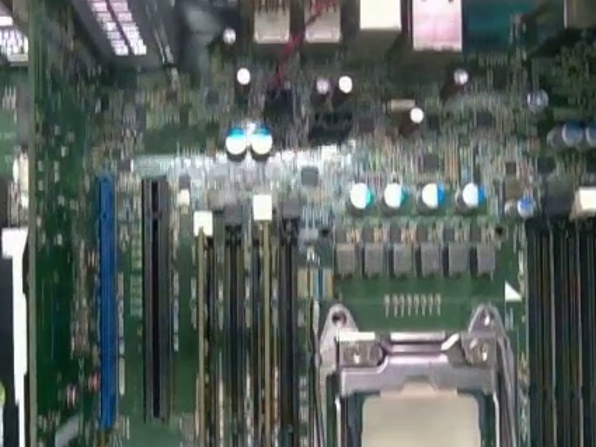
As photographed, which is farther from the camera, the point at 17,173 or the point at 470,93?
the point at 470,93

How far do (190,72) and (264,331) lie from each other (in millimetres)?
102

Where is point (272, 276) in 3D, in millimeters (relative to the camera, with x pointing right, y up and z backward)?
(-10, -20, -206)

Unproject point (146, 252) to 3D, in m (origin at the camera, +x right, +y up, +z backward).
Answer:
(-0.056, -0.011, -0.202)

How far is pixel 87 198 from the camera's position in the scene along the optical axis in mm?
180

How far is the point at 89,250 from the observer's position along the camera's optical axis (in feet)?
0.58

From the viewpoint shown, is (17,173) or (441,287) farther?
(441,287)

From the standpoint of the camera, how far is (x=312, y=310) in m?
0.21

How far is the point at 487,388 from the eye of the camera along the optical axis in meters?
0.20

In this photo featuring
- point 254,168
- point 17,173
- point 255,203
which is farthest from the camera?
point 254,168

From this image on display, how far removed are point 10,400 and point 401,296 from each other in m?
0.14

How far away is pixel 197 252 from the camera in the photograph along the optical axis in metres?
0.20

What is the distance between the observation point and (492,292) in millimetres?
216

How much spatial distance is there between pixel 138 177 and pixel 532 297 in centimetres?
15.6

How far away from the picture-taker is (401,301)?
0.696 feet

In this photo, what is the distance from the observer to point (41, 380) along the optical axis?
0.13m

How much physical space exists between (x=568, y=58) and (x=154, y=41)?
0.16 m

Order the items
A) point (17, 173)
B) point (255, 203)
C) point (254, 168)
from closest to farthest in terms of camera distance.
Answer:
point (17, 173) → point (255, 203) → point (254, 168)

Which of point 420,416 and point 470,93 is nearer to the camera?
point 420,416

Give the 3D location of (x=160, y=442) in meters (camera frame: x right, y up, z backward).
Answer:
(-0.051, -0.081, -0.197)

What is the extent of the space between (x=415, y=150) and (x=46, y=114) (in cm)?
13.4

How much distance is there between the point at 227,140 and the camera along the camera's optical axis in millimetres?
204

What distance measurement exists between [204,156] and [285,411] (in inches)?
3.96
